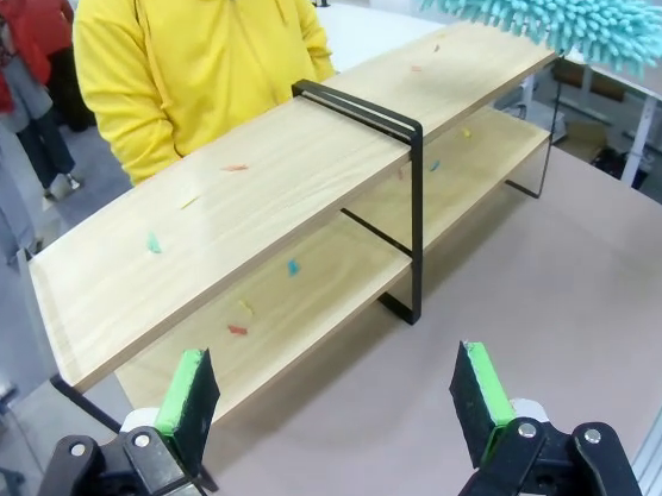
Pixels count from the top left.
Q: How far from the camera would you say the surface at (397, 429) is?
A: Approximately 57.3 cm
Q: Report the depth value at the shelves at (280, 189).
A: Approximately 42.4 cm
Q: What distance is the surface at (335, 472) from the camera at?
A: Approximately 54.1 cm
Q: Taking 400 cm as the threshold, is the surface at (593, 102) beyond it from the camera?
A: No
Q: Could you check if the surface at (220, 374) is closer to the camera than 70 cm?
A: Yes
